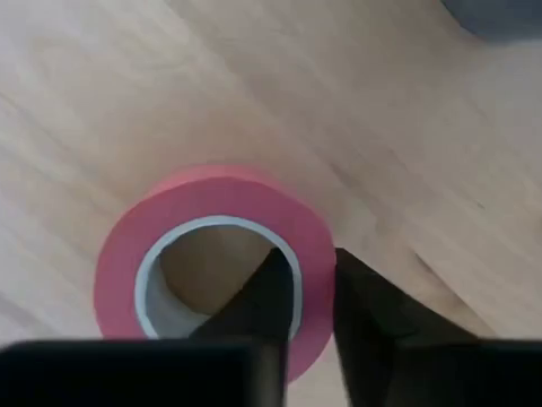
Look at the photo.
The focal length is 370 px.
From the lens, point (x=372, y=25) is about 0.104 meters away.
From the viewpoint of this photo, point (x=457, y=66) is 0.110 meters away.
Point (x=225, y=248) lies at roughly 0.113 meters from the camera.
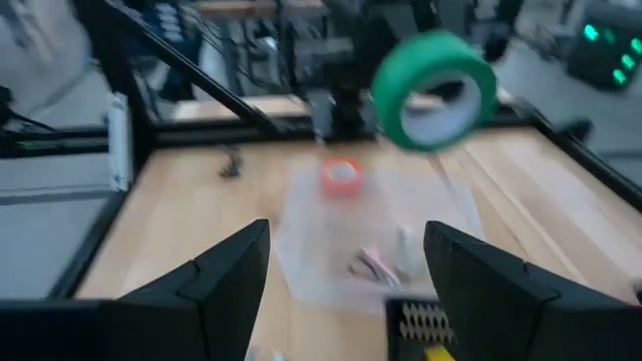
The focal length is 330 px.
From the lens, point (x=612, y=31) is about 2.640 meters away.
From the viewpoint of this photo, point (x=67, y=144) is 0.565 meters away.
Point (x=517, y=346) lies at roughly 0.065 meters from the camera.
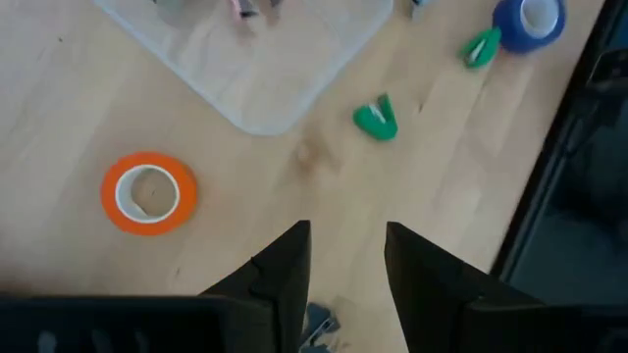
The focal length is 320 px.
From the lens, point (x=239, y=251) is about 0.267 meters away.
From the viewpoint of this photo, point (x=284, y=63) is 0.273 meters away.
Point (x=110, y=14) lies at roughly 0.241 meters from the camera.
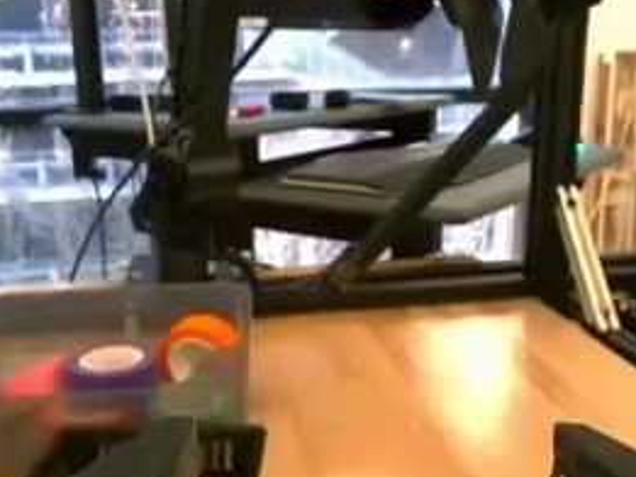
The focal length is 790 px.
From the lens, point (x=266, y=212) is about 1.070 meters away.
From the viewpoint of this photo, point (x=634, y=341) is 0.670 meters away.
Point (x=35, y=400) lies at roughly 0.473 meters from the camera.
